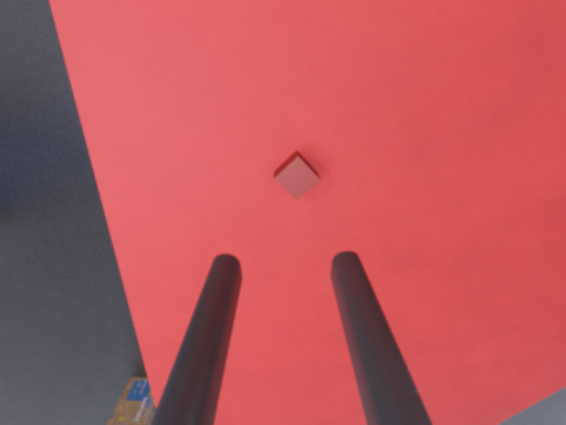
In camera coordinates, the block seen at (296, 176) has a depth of 17.4 centimeters.
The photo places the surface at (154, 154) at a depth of 18.0 centimeters.
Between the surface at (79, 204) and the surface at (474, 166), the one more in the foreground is the surface at (474, 166).
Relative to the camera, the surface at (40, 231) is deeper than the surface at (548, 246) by 96.7 centimeters.
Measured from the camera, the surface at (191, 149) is 17.9 centimeters away.
